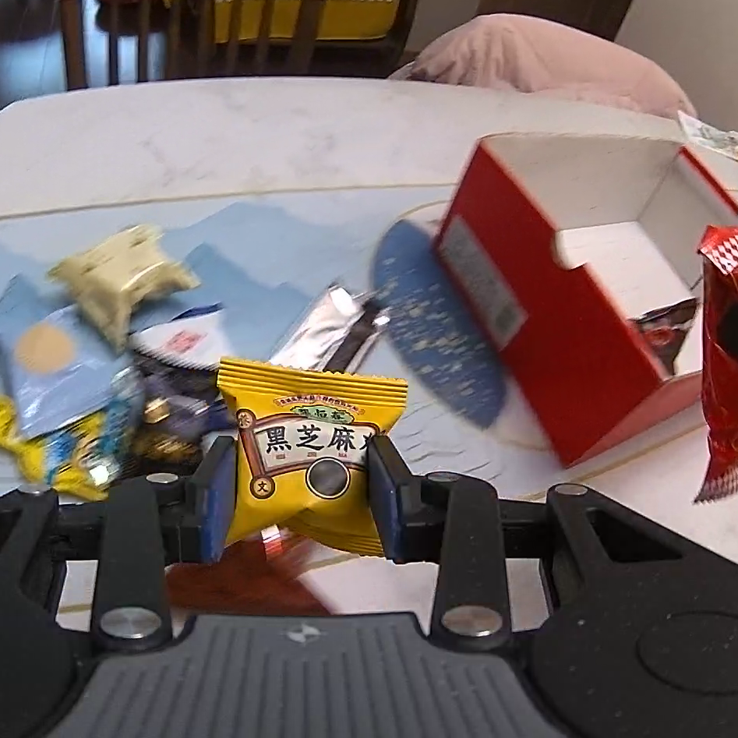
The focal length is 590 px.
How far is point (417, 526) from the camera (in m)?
0.100
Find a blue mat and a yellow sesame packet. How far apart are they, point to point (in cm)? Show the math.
Blue mat: at (231, 228), depth ~ 43.3 cm
Yellow sesame packet: at (308, 454), depth ~ 14.7 cm
Difference across the image ~ 11.3 cm
Depth difference = 43.3 - 14.7 = 28.6 cm
Total distance = sqrt(difference across the image**2 + depth difference**2) = sqrt(11.3**2 + 28.6**2) = 30.8 cm
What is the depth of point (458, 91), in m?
0.651
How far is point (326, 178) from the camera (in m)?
0.492
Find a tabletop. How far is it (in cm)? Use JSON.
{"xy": [231, 143], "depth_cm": 50.1}
